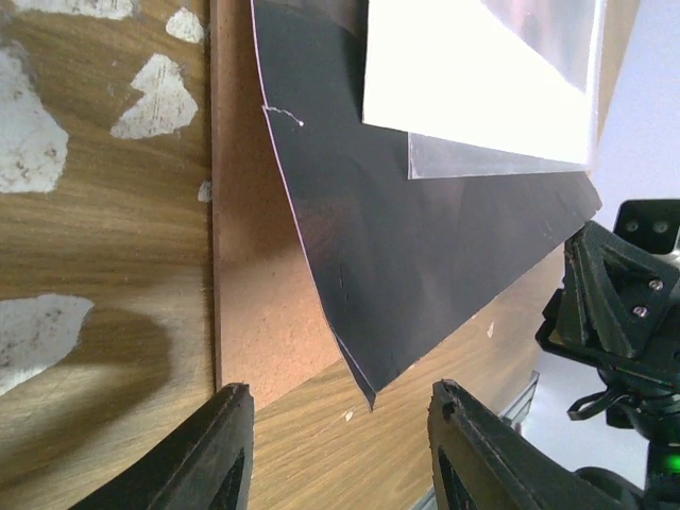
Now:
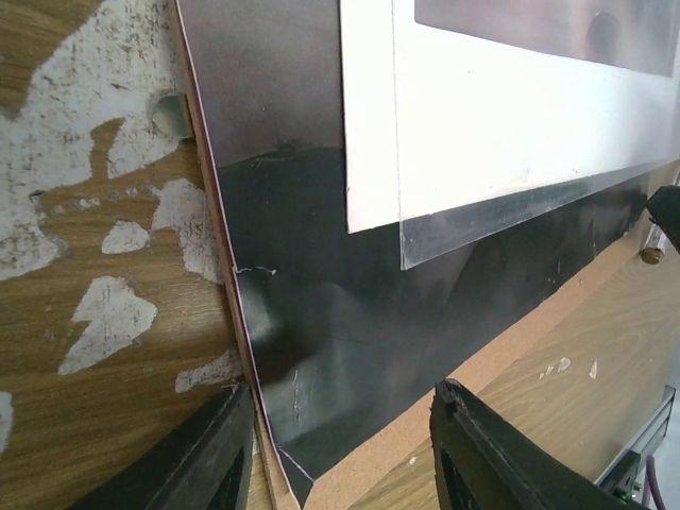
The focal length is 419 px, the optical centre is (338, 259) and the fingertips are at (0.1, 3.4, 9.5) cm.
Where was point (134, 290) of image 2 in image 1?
[183, 81]
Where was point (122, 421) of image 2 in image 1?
[152, 208]
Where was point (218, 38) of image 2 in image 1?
out of view
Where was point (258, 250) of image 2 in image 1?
[287, 94]
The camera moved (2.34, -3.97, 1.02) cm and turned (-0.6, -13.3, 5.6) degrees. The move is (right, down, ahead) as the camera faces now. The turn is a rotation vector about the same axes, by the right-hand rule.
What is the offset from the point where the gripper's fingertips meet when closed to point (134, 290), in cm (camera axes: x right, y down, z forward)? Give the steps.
Match in image 1: (183, 81)
Lens distortion: small
Corrected for the turn = (183, 81) rotated by (0.6, 13.3, -5.6) degrees = (270, 97)
Disparity in y = 97 − 290 = -193 px
Pixels from centre = 97 − 259 = -162 px
Depth = (focal length × move down − pixels from centre × move ahead) ÷ disparity = (419 × (-3.97) − (-162) × 1.02) ÷ (-193) = (-1663.43 − (-165.24)) ÷ (-193) = -1498.19 ÷ (-193) = 7.8 cm
Right of the camera = (x − centre x) × depth ÷ focal length = (134 − 338) × 7.8 ÷ 419 = -3.8 cm
Down from the camera = (y − centre y) × depth ÷ focal length = (290 − 259) × 7.8 ÷ 419 = 0.6 cm
From the fingertips = (right, down, depth) − fingertips = (-3.8, 0.6, 7.8) − (0.1, 3.4, 9.5) = (-3.9, -2.8, -1.7) cm
Between the fingers? no
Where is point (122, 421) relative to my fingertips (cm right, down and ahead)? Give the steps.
Match in image 1: (152, 208)
Lens distortion: small
Corrected for the turn = (152, 208) rotated by (0.6, 13.3, -5.6) degrees = (255, 220)
Disparity in y = 220 − 421 = -201 px
Pixels from centre = 220 − 259 = -39 px
Depth = (focal length × move down − pixels from centre × move ahead) ÷ disparity = (419 × (-3.97) − (-39) × 1.02) ÷ (-201) = (-1663.43 − (-39.78)) ÷ (-201) = -1623.65 ÷ (-201) = 8.1 cm
Right of the camera = (x − centre x) × depth ÷ focal length = (122 − 338) × 8.1 ÷ 419 = -4.2 cm
Down from the camera = (y − centre y) × depth ÷ focal length = (421 − 259) × 8.1 ÷ 419 = 3.1 cm
From the fingertips = (right, down, depth) − fingertips = (-4.2, 3.1, 8.1) − (0.1, 3.4, 9.5) = (-4.3, -0.3, -1.4) cm
Between the fingers? maybe
